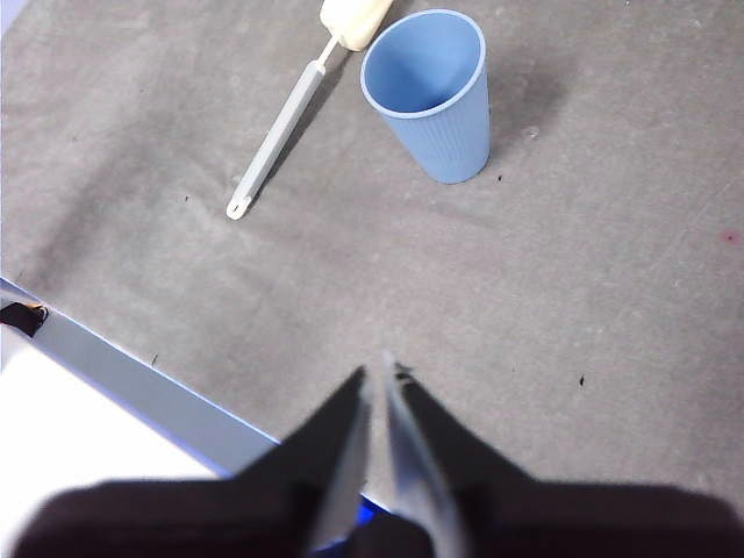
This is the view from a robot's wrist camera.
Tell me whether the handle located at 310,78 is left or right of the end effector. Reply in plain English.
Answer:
It's left for the handle located at 310,78.
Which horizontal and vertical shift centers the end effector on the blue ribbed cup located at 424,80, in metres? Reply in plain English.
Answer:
Shift 0.033 meters right and 0.068 meters up.
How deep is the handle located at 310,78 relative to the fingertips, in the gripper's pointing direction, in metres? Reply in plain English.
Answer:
0.398 meters along the approach axis.
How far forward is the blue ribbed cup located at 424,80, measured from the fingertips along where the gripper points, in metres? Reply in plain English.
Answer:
Approximately 0.298 meters.
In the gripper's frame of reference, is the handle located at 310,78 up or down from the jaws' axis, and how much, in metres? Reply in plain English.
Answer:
Shift 0.068 meters up to line up.
